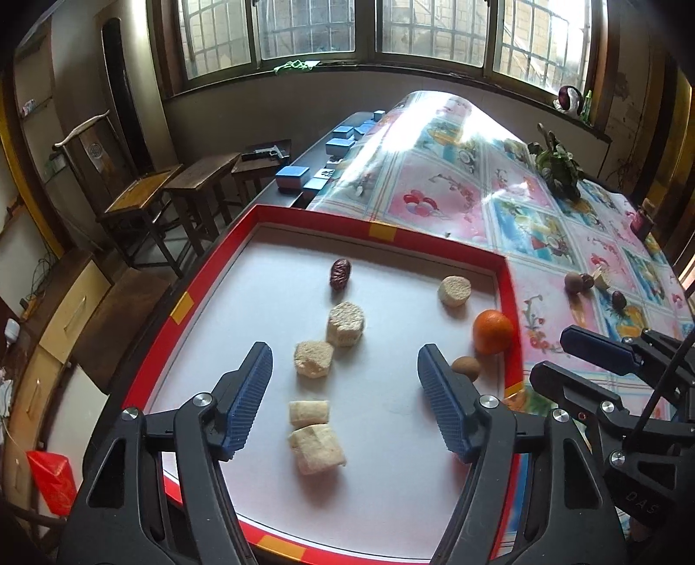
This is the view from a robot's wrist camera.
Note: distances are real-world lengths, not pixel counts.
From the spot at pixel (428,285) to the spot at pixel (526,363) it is 11.5 cm.
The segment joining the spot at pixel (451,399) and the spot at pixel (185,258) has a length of 158.4 cm.
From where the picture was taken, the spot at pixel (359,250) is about 25.8 cm away.
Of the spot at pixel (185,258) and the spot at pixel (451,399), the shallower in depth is the spot at pixel (451,399).
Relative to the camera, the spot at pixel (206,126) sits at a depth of 130.4 cm.
